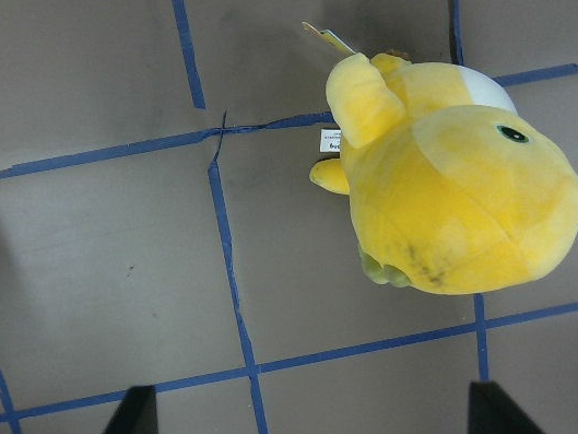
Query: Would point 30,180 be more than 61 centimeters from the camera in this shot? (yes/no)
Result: no
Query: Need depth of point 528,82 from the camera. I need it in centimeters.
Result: around 47.1 centimeters
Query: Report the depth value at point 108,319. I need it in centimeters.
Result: around 47.8 centimeters
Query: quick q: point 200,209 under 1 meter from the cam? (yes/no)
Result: yes
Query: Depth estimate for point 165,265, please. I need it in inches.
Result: around 18.6 inches
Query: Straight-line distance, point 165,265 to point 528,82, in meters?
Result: around 0.374 meters
